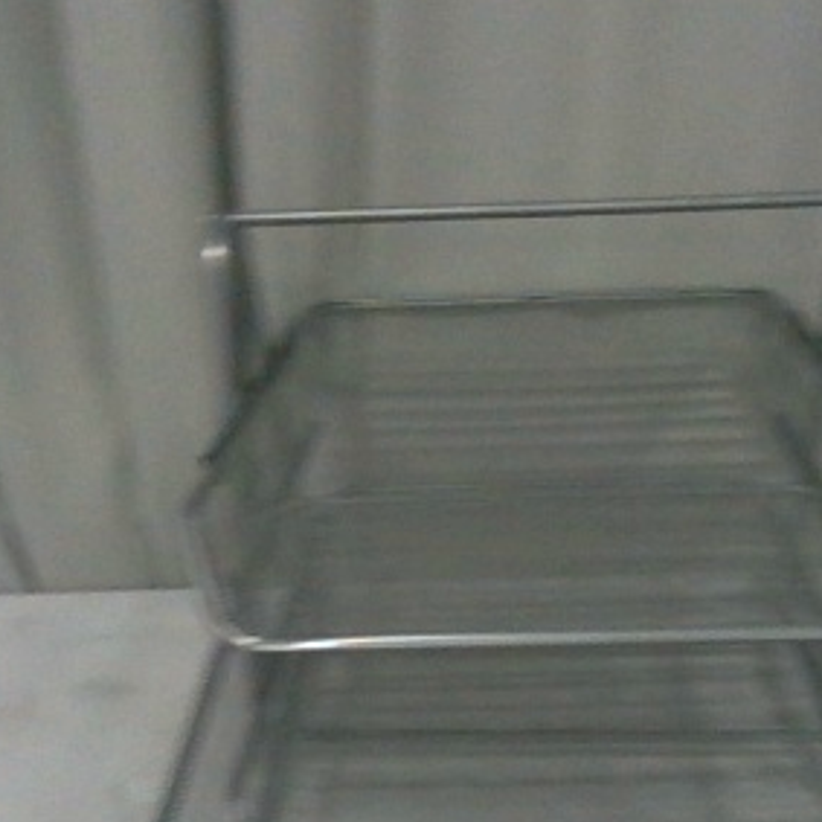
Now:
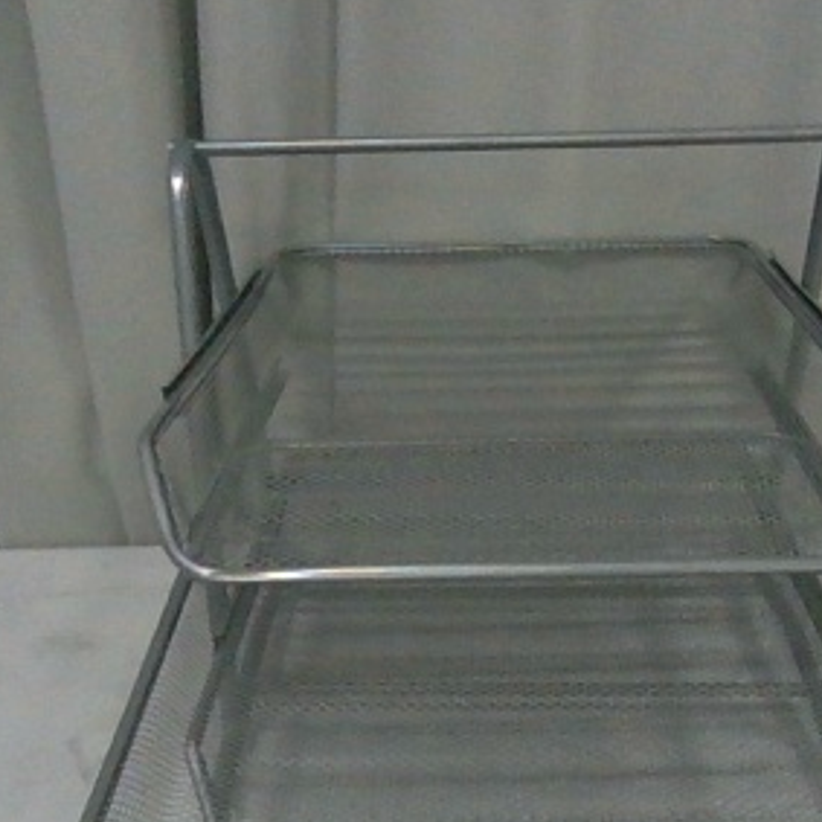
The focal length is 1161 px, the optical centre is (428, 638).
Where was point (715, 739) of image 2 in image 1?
[742, 788]
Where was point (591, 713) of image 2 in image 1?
[619, 761]
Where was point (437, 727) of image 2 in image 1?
[468, 776]
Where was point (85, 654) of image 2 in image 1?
[125, 701]
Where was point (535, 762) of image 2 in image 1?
[565, 812]
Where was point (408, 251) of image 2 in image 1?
[437, 304]
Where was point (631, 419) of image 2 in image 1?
[658, 464]
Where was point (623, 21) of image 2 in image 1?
[648, 82]
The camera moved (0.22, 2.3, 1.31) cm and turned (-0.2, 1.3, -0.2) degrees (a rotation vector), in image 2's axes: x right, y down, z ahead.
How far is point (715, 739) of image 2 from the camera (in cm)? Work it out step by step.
In image 1: (742, 788)
Lens distortion: small
Without the rotation = (742, 788) rotated by (0.2, -1.3, 0.2) degrees = (713, 784)
Parallax in y = 784 - 739 = 45 px
Pixels from centre = 784 - 638 = 146 px
Depth = (focal length · move down - pixels from centre · move ahead) / parallax = (1161 · 2.3 - 146 · 1.31) / 45 = (2670.3 - 191.26) / 45 = 2479.04 / 45 = 55.1 cm
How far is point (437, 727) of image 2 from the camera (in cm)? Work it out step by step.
In image 1: (468, 776)
Lens distortion: small
Without the rotation = (468, 776) rotated by (0.2, -1.3, 0.2) degrees = (441, 772)
Parallax in y = 772 - 727 = 45 px
Pixels from centre = 772 - 638 = 134 px
Depth = (focal length · move down - pixels from centre · move ahead) / parallax = (1161 · 2.3 - 134 · 1.31) / 45 = (2670.3 - 175.54) / 45 = 2494.76 / 45 = 55.4 cm
